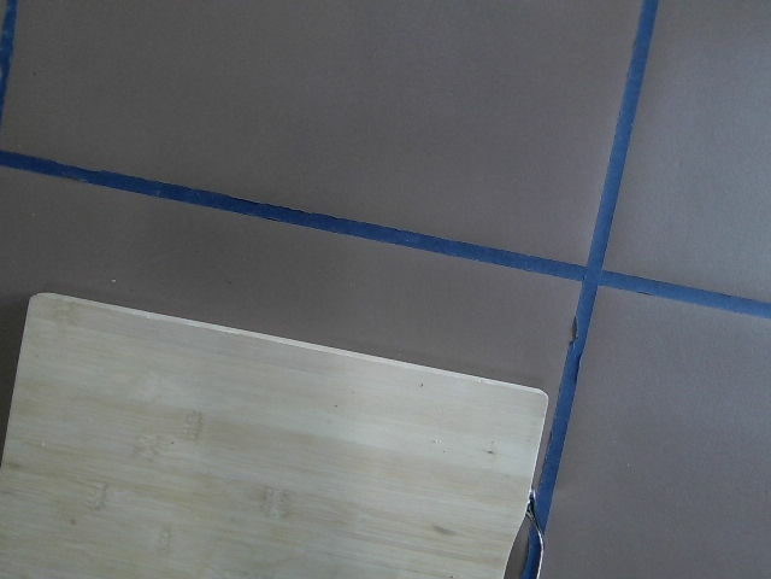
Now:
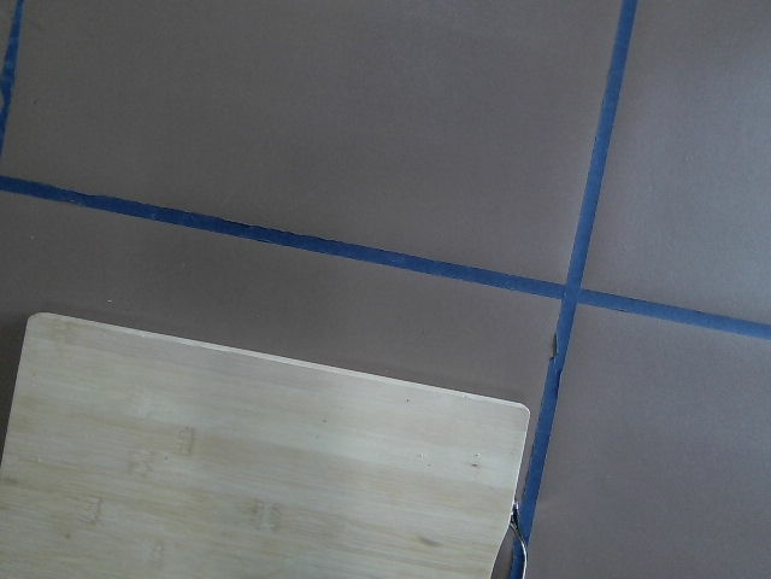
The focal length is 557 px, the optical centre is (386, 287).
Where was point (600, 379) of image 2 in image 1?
[621, 364]
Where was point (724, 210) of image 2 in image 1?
[754, 189]
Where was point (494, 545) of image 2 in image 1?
[510, 534]
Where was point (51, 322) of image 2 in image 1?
[53, 302]
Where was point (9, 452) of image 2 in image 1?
[11, 436]
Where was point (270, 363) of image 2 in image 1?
[279, 346]
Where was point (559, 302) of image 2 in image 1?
[580, 284]
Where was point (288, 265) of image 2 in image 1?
[298, 245]
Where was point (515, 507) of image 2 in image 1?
[531, 495]
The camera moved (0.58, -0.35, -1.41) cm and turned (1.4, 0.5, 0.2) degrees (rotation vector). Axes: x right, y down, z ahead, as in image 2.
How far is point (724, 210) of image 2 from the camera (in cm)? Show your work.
Same point in image 1: (754, 189)
Lens distortion: small
Corrected for the turn = (754, 189) rotated by (-1.4, -0.5, -0.2) degrees = (745, 202)
Parallax in x = 745 - 724 = 21 px
Pixels from centre = 745 - 386 = 359 px
Depth = (focal length * move right - pixels from centre * move ahead) / parallax = (557 * 0.58 - 359 * (-1.41)) / 21 = (323.06 - (-506.19)) / 21 = 829.25 / 21 = 39.5 cm
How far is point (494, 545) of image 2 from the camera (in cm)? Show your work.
Same point in image 1: (510, 534)
Lens distortion: small
Corrected for the turn = (510, 534) rotated by (-1.4, -0.5, -0.2) degrees = (507, 550)
Parallax in x = 507 - 494 = 13 px
Pixels from centre = 507 - 386 = 121 px
Depth = (focal length * move right - pixels from centre * move ahead) / parallax = (557 * 0.58 - 121 * (-1.41)) / 13 = (323.06 - (-170.61)) / 13 = 493.67 / 13 = 38.0 cm
